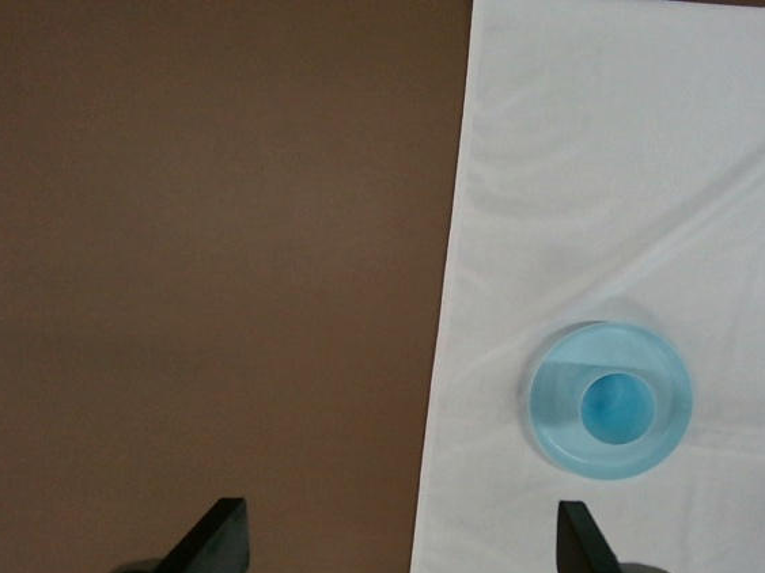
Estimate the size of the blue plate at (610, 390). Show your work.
Physical size: about 18.3 cm
Edges: (581, 475), (639, 328)
Apparent size = sqrt((639 - 581)^2 + (475 - 328)^2) = 158 px
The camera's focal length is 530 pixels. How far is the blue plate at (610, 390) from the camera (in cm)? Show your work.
Depth = focal length * physical size / apparent size = 530 * 18.3 / 158 = 61.4 cm
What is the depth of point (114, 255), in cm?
61.2
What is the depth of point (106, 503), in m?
0.654
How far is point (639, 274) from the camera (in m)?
0.589
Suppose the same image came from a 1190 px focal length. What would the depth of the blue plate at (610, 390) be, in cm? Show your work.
Depth = focal length * physical size / apparent size = 1190 * 18.3 / 158 = 137.8 cm
